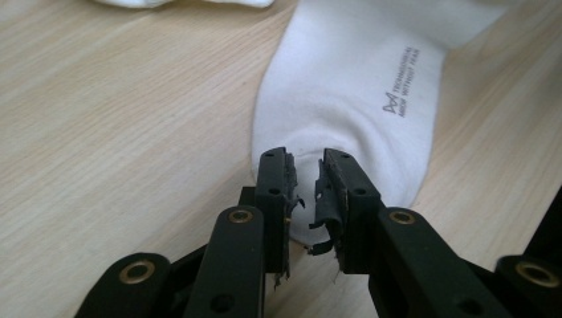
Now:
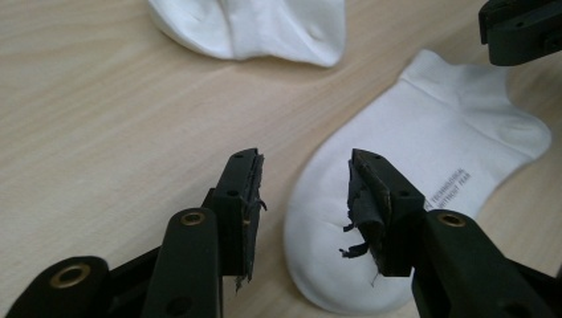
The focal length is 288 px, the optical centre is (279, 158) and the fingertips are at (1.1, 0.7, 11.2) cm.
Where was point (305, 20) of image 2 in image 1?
out of view
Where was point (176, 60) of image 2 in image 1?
[77, 14]
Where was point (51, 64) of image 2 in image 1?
out of view
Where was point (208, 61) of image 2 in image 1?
[118, 12]
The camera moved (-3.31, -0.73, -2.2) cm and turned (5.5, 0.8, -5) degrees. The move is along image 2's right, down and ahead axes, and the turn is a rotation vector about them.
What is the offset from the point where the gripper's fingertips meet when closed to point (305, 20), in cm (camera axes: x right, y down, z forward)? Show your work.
In image 1: out of view, so can't triangulate
Estimated depth ~ 17.1 cm
Right of the camera = (x - centre x) * depth / focal length = (305 - 279) * 17.1 / 288 = 1.5 cm
Down from the camera = (y - centre y) * depth / focal length = (20 - 158) * 17.1 / 288 = -8.2 cm
From the fingertips = (right, down, depth) - fingertips = (1.5, -8.2, 17.1) - (1.1, 0.7, 11.2) = (0.4, -8.9, 5.9) cm
Between the fingers? no
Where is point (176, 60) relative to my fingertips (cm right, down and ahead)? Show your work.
In image 1: (77, 14)
Lens distortion: small
Corrected for the turn = (77, 14) rotated by (-5.5, -0.8, 5) degrees = (92, 30)
Parallax in x = 92 - 176 = -84 px
Pixels from centre = 92 - 279 = -187 px
Depth = (focal length * move right - pixels from centre * move ahead) / parallax = (288 * (-3.31) - (-187) * (-2.2)) / (-84) = (-953.28 - 411.4) / (-84) = -1364.68 / (-84) = 16.2 cm
Right of the camera = (x - centre x) * depth / focal length = (176 - 279) * 16.2 / 288 = -5.8 cm
Down from the camera = (y - centre y) * depth / focal length = (60 - 158) * 16.2 / 288 = -5.5 cm
From the fingertips = (right, down, depth) - fingertips = (-5.8, -5.5, 16.2) - (1.1, 0.7, 11.2) = (-6.9, -6.2, 5.0) cm
Between the fingers? no
